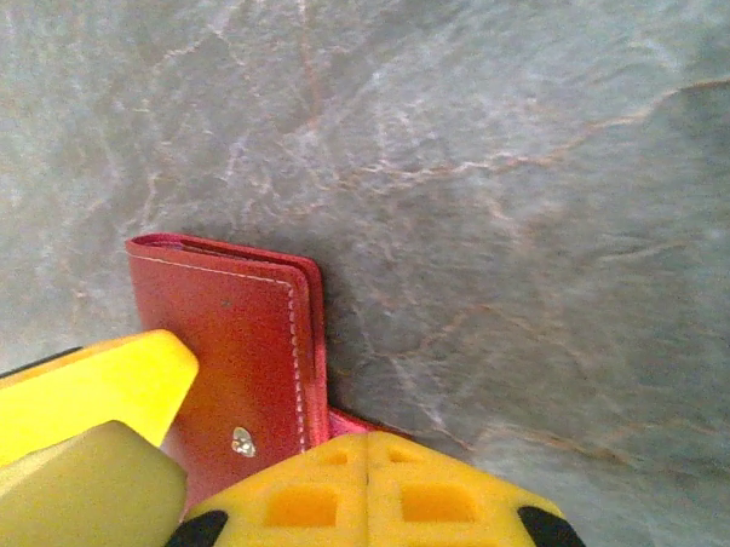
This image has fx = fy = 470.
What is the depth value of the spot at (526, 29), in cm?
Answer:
Close to 7.5 cm.
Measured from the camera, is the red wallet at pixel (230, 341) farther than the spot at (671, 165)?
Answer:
Yes.
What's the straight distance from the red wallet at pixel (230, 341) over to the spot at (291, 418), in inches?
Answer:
They're about 1.0 in apart.
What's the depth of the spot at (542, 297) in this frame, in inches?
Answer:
It's roughly 3.3 in from the lens.
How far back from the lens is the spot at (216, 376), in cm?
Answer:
Estimated at 13.1 cm.
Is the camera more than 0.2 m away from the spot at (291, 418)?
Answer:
No.
